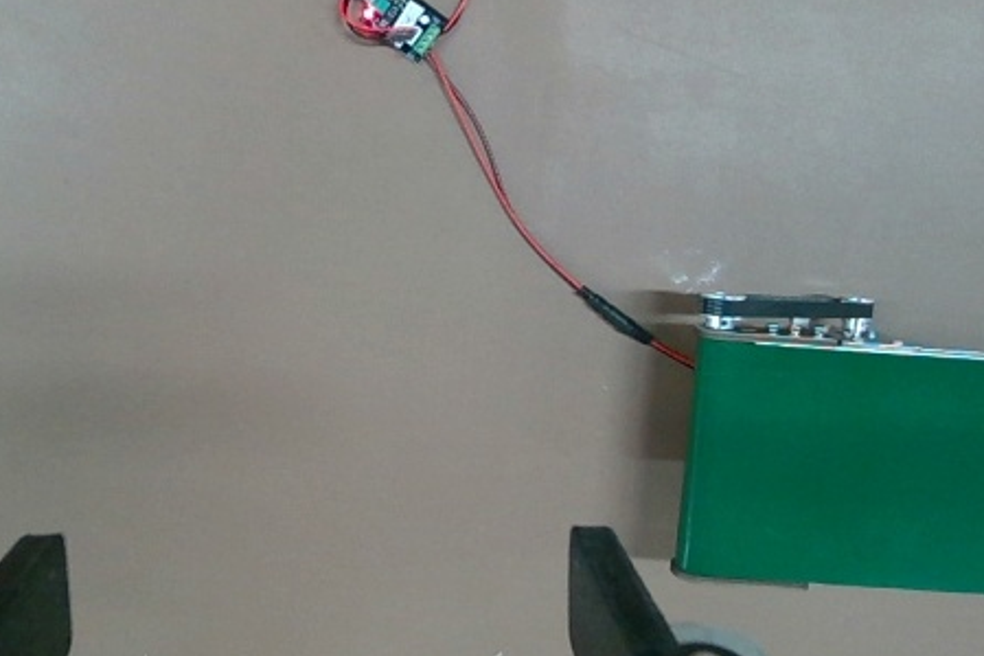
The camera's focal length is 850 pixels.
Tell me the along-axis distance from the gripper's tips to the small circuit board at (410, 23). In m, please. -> approximately 0.407 m
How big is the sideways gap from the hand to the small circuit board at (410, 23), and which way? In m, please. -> 0.032 m right
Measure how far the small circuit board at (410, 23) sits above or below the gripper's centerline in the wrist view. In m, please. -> 0.162 m up
